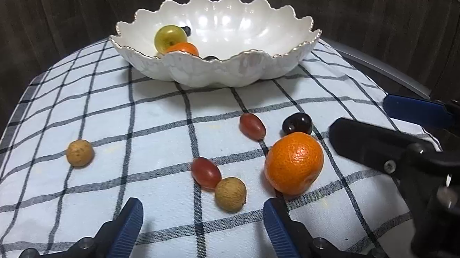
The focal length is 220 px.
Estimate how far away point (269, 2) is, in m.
0.497
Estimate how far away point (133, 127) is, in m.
0.215
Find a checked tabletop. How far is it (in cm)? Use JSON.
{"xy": [100, 117], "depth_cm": 22.8}
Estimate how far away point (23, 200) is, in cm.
15.5
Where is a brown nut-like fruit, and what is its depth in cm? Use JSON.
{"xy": [230, 194], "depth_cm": 13.7}
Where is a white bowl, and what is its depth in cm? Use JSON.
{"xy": [233, 20], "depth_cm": 34.8}
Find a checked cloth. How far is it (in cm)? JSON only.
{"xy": [163, 257], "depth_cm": 12.7}
